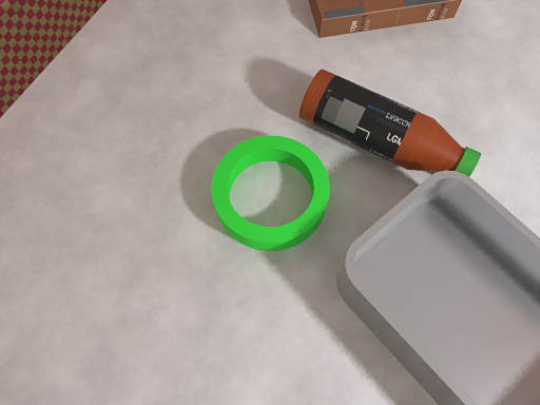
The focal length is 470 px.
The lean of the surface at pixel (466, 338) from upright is 90 degrees.
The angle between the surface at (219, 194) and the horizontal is 0 degrees.
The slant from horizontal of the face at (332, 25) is 90 degrees.
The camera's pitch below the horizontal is 66 degrees.
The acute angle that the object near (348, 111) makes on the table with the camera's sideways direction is 30 degrees.
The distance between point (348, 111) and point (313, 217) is 10 centimeters.
